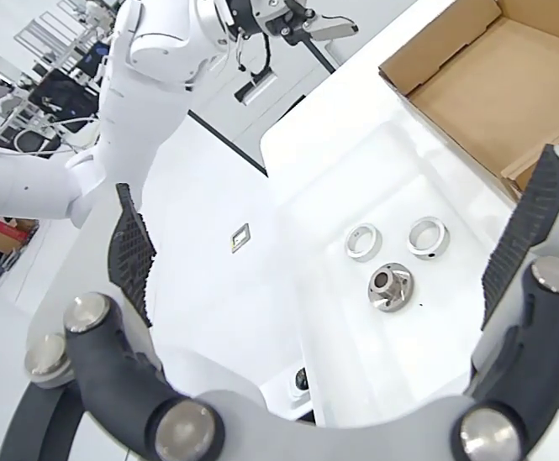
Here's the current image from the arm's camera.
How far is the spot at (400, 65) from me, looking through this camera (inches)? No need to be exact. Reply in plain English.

23 inches or so.

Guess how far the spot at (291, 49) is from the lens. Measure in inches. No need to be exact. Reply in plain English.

Estimated at 39 inches.

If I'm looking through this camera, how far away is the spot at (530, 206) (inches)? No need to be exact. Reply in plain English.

4 inches or so.

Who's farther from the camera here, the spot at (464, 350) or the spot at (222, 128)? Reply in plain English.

It would be the spot at (222, 128).

